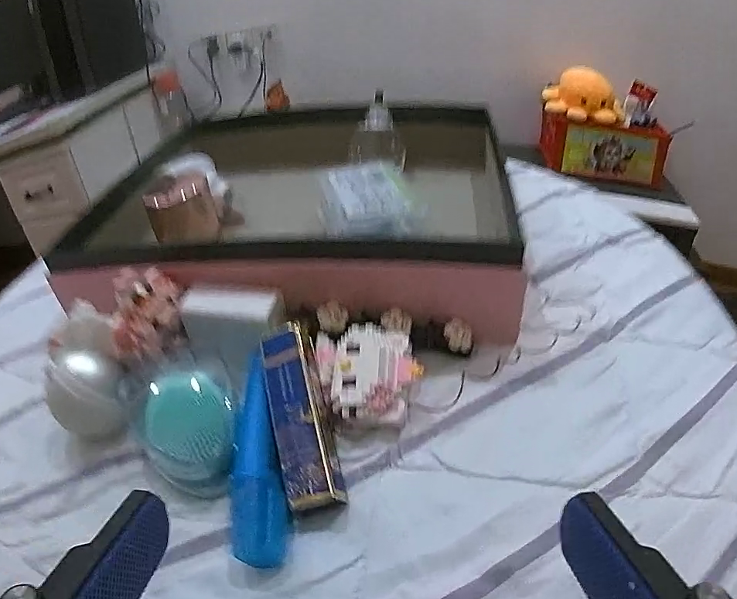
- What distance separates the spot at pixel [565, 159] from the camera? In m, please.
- Somewhere near 1.11 meters.
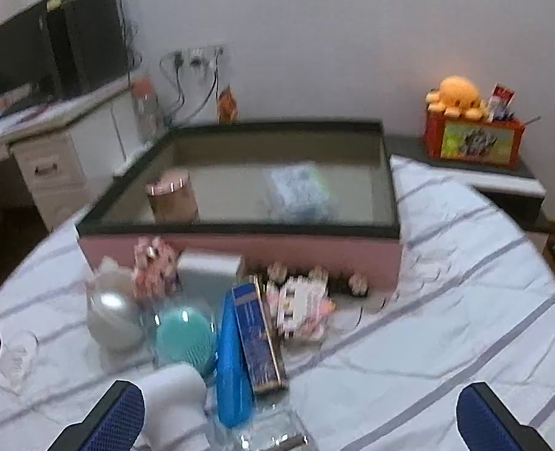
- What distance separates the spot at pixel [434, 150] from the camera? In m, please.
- Somewhere near 1.18 meters.
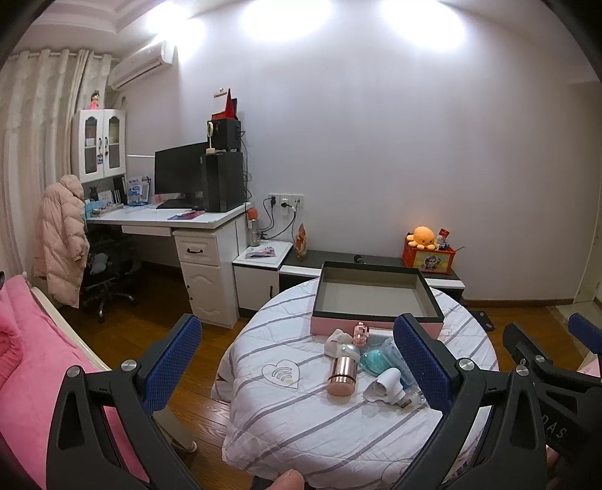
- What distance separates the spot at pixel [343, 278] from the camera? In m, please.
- Somewhere near 0.65 meters.
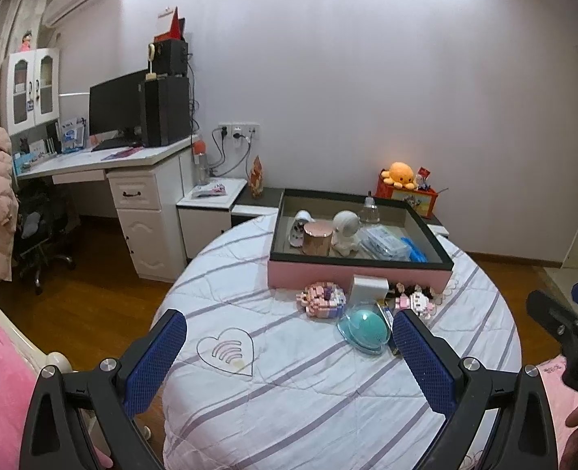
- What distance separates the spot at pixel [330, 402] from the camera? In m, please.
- Somewhere near 0.20 meters.
